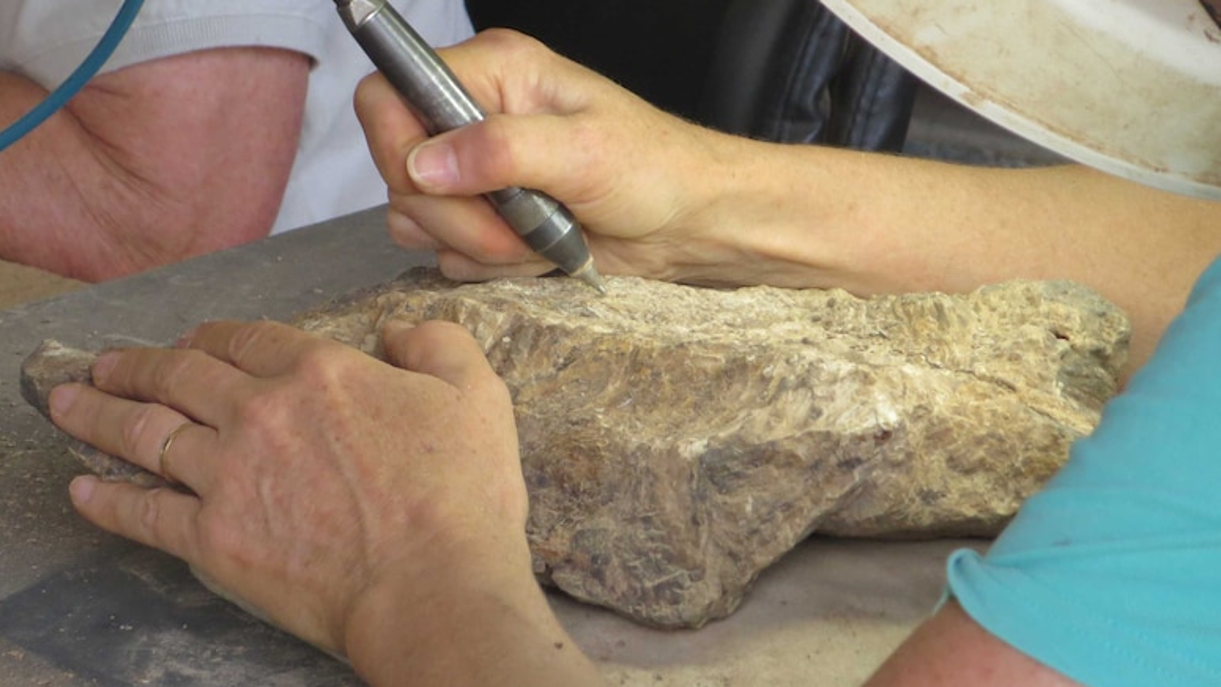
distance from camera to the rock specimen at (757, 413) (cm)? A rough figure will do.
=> Roughly 86cm.
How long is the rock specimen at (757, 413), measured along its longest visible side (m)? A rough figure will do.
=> Roughly 0.41m.
